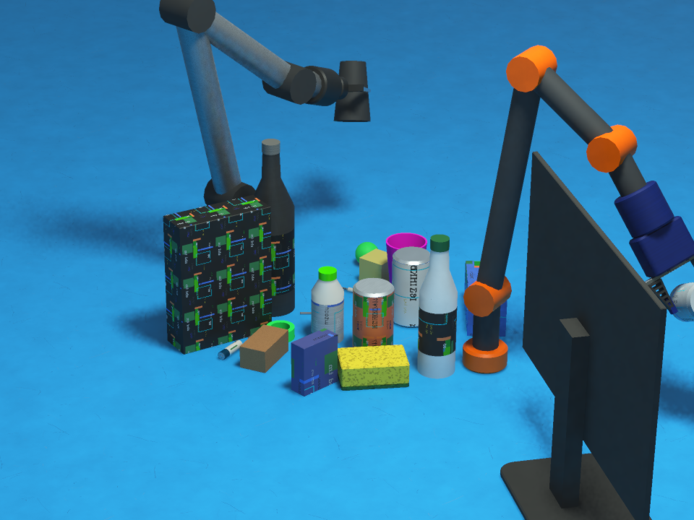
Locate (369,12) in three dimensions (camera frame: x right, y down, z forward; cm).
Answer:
(5.3, -60.0, 480.0)

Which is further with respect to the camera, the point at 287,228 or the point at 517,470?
the point at 287,228

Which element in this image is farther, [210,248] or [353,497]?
[210,248]

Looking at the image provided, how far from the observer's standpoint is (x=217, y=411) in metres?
3.034

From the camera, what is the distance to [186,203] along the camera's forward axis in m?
3.751

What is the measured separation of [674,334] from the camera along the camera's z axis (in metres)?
3.278

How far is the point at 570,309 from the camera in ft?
8.982

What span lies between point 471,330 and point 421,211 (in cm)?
51.0

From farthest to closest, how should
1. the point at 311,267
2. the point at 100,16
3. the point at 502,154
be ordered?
the point at 100,16
the point at 311,267
the point at 502,154

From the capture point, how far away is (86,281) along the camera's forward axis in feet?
11.294

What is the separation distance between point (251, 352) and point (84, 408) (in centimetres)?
28.2

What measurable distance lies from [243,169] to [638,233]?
119.5 cm

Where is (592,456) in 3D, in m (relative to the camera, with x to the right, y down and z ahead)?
(0.359, 0.289, 2.900)

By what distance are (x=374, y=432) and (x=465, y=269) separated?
0.479m

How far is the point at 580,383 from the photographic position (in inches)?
105.95

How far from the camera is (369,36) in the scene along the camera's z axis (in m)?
4.639

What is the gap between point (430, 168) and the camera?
154.08 inches
